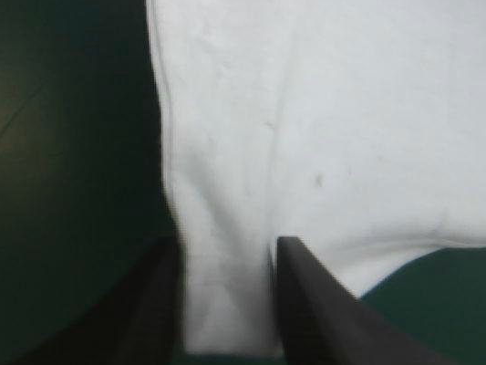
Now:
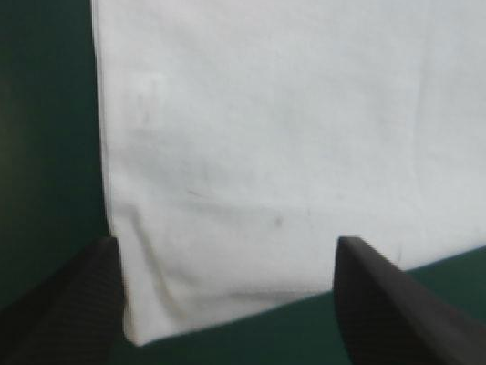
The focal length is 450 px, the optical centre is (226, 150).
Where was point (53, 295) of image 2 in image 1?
on the gripper
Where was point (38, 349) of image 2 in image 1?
on the gripper
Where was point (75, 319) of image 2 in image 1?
on the gripper
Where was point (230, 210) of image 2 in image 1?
hidden
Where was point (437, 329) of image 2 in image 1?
on the gripper
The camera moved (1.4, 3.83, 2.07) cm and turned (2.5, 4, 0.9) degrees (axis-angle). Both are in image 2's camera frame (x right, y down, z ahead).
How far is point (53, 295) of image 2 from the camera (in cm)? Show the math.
In image 1: it moves with the camera, so can't triangulate
Depth by eye: about 8.6 cm
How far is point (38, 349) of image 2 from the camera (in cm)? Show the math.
In image 1: it moves with the camera, so can't triangulate
Depth by eye: about 7.2 cm
